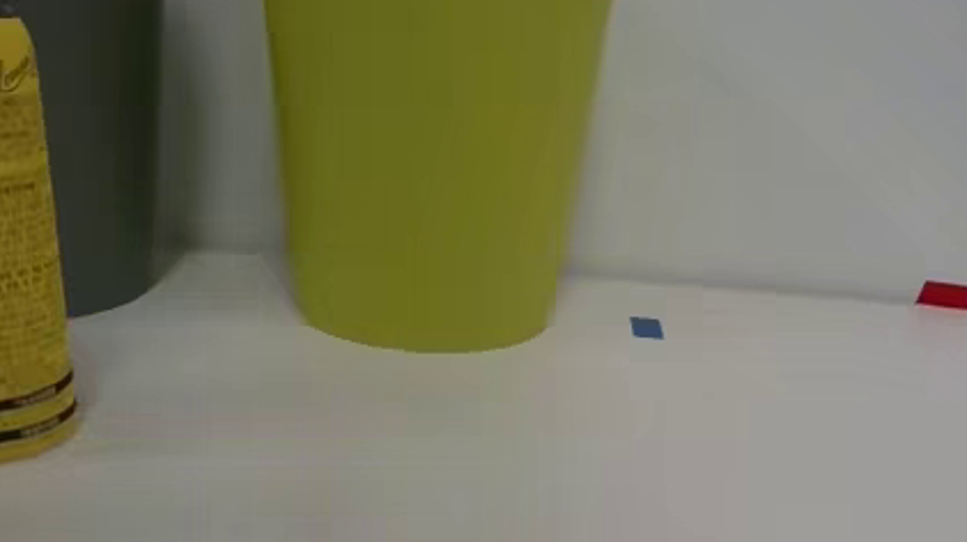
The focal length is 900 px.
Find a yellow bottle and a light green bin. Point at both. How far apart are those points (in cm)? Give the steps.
Yellow bottle: pixel (12, 253), depth ≈ 32.7 cm
Light green bin: pixel (435, 115), depth ≈ 44.4 cm
Gap across the image ≈ 16.8 cm
Depth gap = 44.4 − 32.7 = 11.7 cm
Total distance = √(gap across the image² + depth gap²) = √(16.8² + 11.7²) = 20.5 cm
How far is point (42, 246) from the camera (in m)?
0.339
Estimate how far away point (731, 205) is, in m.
0.649
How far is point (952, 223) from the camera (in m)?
0.652
